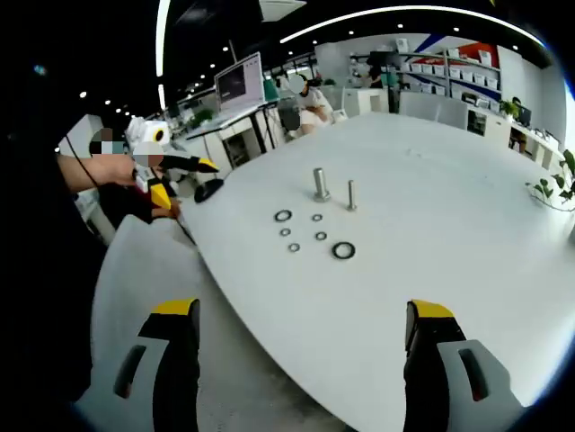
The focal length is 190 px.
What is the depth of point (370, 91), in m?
2.554
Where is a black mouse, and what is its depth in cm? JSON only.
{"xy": [204, 191], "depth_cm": 50.3}
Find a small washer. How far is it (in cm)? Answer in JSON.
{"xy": [350, 254], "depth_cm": 27.3}
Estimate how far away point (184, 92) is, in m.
3.093
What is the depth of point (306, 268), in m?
0.273
